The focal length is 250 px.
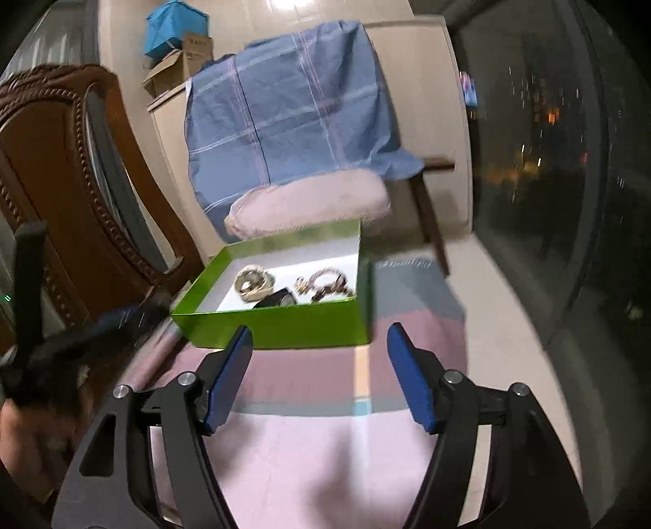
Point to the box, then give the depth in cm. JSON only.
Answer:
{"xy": [285, 326], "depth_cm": 27.7}

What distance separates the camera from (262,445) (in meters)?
0.196

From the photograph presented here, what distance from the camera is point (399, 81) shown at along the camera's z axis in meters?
0.806

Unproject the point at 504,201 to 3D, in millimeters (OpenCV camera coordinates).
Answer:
(744, -258, 794)

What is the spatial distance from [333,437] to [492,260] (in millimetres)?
1100

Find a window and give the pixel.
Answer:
(549, 163)

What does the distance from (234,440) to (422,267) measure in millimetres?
351

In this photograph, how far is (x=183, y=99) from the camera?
93.3 cm

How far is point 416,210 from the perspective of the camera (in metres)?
1.123

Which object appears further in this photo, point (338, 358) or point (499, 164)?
point (499, 164)

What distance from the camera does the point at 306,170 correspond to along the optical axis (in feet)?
3.278

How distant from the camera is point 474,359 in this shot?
24.33 inches

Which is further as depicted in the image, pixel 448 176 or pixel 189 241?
pixel 448 176

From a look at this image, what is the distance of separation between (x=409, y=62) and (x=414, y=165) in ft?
1.647

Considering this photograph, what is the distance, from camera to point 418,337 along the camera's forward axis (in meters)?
0.258

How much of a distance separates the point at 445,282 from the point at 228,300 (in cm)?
37.4

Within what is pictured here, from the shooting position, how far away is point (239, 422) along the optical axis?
0.223 meters

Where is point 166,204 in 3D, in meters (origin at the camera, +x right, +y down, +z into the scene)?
(-0.292, -0.114, 0.396)

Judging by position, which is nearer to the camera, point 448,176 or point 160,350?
point 160,350
